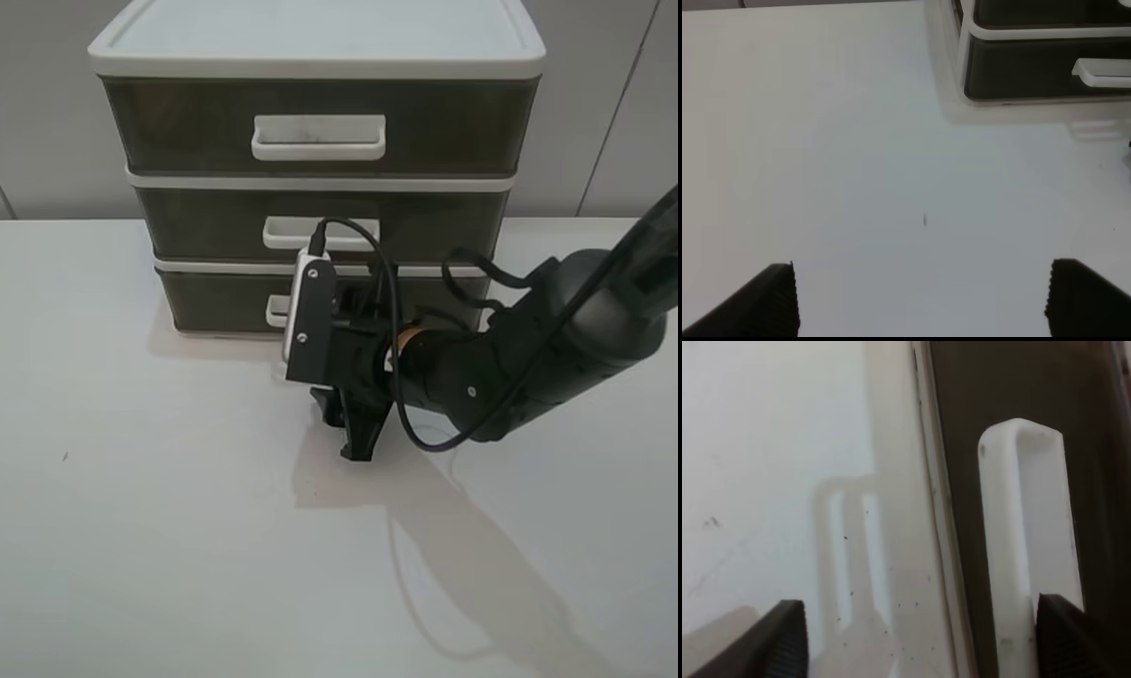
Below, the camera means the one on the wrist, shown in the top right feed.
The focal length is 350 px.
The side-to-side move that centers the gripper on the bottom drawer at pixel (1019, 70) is 13.1 centimeters to the right.
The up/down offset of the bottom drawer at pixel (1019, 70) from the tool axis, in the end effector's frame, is 2.4 centimeters up.
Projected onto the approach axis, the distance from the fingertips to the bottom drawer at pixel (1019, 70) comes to 31.6 centimeters.
